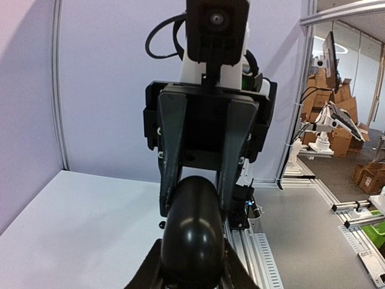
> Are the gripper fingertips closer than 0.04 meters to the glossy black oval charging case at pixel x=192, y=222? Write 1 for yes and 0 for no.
1
